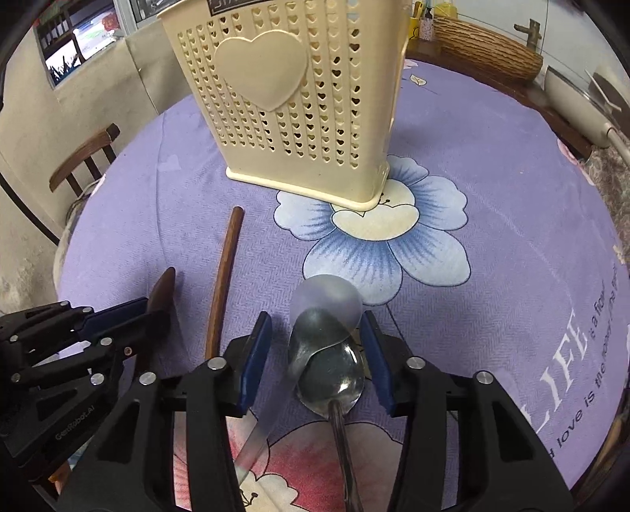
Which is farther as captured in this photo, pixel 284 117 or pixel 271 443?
pixel 284 117

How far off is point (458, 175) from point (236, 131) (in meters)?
0.182

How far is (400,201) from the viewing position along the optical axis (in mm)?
165

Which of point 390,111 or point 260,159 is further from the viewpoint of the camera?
point 260,159

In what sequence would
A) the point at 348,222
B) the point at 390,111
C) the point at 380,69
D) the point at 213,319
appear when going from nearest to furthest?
1. the point at 380,69
2. the point at 390,111
3. the point at 213,319
4. the point at 348,222

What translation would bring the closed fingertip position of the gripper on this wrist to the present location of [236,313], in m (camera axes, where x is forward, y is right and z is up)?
(0.005, -0.047, 0.002)

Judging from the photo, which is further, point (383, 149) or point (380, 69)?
point (383, 149)

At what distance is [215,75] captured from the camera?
105 millimetres

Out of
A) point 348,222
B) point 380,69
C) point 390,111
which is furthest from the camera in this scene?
point 348,222

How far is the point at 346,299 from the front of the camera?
0.122 metres

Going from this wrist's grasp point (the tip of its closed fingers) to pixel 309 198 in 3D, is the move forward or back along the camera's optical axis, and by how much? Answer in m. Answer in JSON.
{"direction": "forward", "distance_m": 0.044}

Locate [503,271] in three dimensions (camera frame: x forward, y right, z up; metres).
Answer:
(0.127, 0.127, -0.012)

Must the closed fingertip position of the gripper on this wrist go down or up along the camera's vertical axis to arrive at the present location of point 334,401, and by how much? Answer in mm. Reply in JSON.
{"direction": "down", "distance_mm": 34}

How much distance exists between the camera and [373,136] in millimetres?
114

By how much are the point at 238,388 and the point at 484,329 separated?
0.131 metres

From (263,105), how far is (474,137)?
0.758 ft

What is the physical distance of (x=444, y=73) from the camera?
329 millimetres

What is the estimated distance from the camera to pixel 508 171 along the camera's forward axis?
0.572 ft

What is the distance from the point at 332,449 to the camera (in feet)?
0.300

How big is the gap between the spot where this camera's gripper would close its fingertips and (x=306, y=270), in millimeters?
31

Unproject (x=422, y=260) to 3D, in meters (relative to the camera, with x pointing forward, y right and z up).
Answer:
(0.141, 0.067, -0.004)

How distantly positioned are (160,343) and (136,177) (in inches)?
8.32

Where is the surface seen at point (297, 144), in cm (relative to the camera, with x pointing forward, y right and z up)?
(13.9, -1.0, 6.8)

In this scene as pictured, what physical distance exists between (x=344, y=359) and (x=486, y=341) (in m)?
0.085

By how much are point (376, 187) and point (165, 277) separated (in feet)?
0.499

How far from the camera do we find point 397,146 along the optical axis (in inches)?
7.85

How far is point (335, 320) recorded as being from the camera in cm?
11.5
